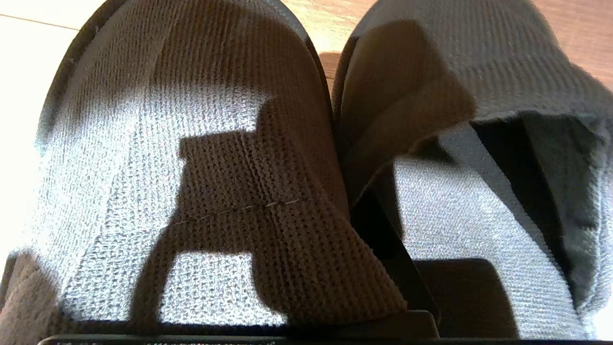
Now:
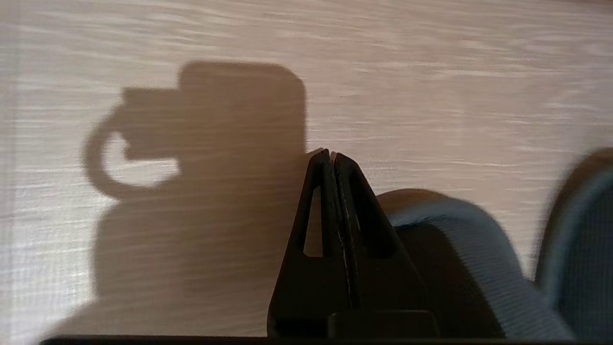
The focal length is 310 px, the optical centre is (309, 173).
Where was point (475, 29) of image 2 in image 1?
out of view
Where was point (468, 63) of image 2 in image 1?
out of view
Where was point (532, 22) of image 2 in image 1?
out of view
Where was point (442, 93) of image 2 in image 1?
out of view
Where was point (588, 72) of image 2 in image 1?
out of view
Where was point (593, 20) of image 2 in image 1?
out of view
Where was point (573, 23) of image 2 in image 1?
out of view
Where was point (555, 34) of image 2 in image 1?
out of view
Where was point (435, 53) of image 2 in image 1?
out of view
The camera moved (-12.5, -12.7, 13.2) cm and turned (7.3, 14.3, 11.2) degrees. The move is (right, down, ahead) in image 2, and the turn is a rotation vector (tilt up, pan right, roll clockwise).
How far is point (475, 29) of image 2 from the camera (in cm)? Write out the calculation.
In image 1: out of view, so can't triangulate
Estimated depth ≈ 12.7 cm
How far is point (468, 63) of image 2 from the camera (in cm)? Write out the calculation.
In image 1: out of view, so can't triangulate
Estimated depth ≈ 12.6 cm
